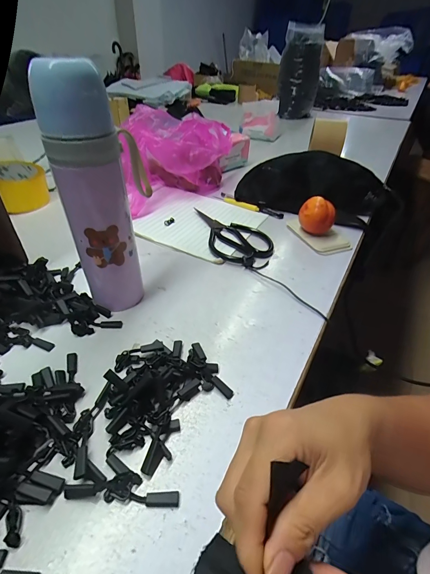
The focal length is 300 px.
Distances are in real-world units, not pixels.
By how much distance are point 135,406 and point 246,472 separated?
135 mm

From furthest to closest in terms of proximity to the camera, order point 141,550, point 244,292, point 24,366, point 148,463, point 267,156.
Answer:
point 267,156, point 244,292, point 24,366, point 148,463, point 141,550

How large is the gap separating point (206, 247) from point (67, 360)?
0.253m

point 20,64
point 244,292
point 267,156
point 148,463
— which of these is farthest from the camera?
point 20,64

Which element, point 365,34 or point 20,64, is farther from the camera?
point 365,34

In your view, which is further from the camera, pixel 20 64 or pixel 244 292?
pixel 20 64

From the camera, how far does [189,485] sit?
22.9 cm

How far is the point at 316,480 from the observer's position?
16.2 centimetres

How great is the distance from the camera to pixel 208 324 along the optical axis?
357 mm

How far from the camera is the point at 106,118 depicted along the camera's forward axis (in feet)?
0.833

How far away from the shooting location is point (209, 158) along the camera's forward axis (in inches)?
22.73

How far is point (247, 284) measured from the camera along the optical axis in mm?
415

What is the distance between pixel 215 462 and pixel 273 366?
11.1cm

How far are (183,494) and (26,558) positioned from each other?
10.5cm

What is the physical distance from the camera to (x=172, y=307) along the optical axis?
376mm

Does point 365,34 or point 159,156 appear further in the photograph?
point 365,34

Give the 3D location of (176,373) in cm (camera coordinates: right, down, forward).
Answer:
(-3.7, 8.4, 29.0)

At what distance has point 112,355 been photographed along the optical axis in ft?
1.045

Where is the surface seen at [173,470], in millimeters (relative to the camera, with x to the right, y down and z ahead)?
(-33, 145, 237)

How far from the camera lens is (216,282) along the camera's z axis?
415 millimetres

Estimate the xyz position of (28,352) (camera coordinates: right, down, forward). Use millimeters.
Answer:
(-198, 70, 318)

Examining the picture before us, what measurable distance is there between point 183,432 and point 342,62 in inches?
99.81

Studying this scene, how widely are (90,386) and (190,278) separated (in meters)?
0.192
